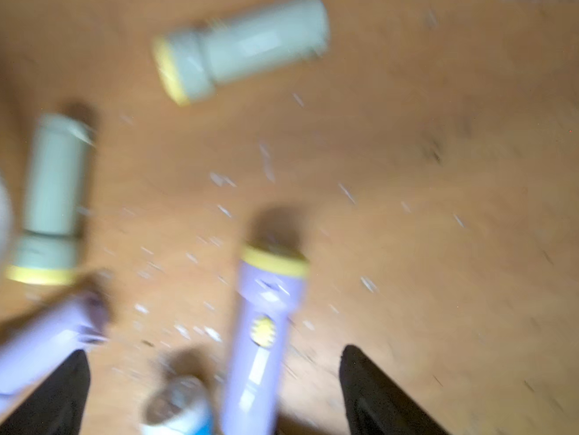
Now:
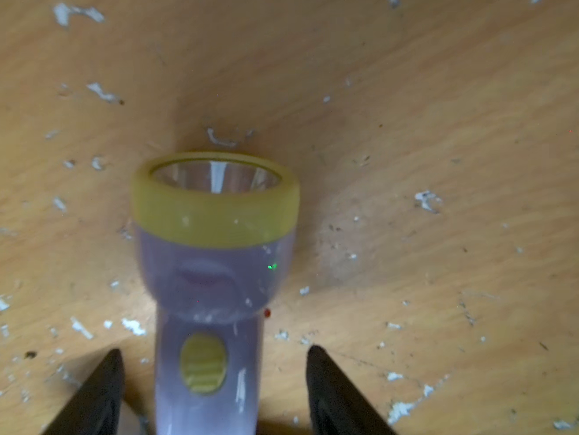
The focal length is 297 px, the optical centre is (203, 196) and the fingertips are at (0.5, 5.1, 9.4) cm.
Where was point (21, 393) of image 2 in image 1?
[132, 371]
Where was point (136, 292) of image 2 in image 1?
[217, 312]
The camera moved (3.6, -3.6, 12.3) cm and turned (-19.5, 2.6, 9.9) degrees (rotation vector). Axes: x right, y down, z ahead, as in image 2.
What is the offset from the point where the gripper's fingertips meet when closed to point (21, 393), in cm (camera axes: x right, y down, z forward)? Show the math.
Match in image 1: (132, 371)
Lens distortion: small
Without the rotation = (132, 371) rotated by (19.5, -2.6, -9.9) degrees = (147, 264)
Shift in y = 264 - 393 = -129 px
Pixels from centre = 264 - 196 = 68 px
Depth = (focal length · move down - pixels from centre · move ahead) / shift = (297 · (-3.6) - 68 · 12.3) / (-129) = (-1069.2 - 836.4) / (-129) = -1905.6 / (-129) = 14.8 cm
Right of the camera ≈ -9.1 cm
Down from the camera ≈ 9.2 cm
Offset = (right, down, depth) - fingertips = (-9.1, 9.2, 14.8) - (0.5, 5.1, 9.4) = (-9.6, 4.1, 5.4) cm
Is that point where the fingertips would close? no
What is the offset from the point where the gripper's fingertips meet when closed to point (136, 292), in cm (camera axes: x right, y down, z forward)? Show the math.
Match in image 1: (217, 312)
Lens distortion: small
Without the rotation = (217, 312) rotated by (19.5, -2.6, -9.9) degrees = (213, 203)
Shift in y = 203 - 292 = -89 px
Pixels from centre = 203 - 196 = 7 px
Depth = (focal length · move down - pixels from centre · move ahead) / shift = (297 · (-3.6) - 7 · 12.3) / (-89) = (-1069.2 - 86.1) / (-89) = -1155.3 / (-89) = 13.0 cm
Right of the camera ≈ -3.0 cm
Down from the camera ≈ 3.9 cm
Offset = (right, down, depth) - fingertips = (-3.0, 3.9, 13.0) - (0.5, 5.1, 9.4) = (-3.5, -1.2, 3.6) cm
Is that point where the fingertips would close? no
